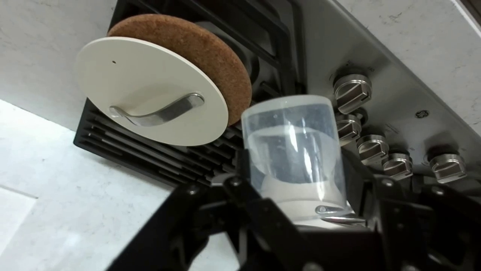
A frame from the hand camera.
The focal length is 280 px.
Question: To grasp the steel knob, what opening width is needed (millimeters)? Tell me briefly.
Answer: The width of the steel knob is 41 mm.

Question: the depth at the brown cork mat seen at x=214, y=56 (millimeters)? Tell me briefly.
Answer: The depth of the brown cork mat is 289 mm.

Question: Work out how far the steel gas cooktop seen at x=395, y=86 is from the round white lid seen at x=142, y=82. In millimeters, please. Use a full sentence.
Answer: The steel gas cooktop and the round white lid are 308 mm apart.

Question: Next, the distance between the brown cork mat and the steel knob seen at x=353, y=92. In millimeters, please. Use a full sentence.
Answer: The straight-line distance between the brown cork mat and the steel knob is 163 mm.

